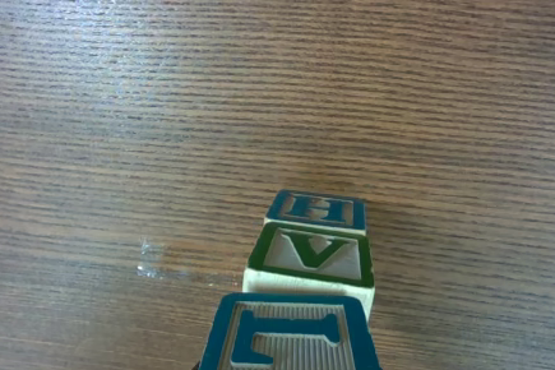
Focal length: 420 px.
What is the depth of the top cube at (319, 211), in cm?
12.5
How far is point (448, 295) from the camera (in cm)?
15.7
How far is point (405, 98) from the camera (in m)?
0.132
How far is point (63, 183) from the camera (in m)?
0.156
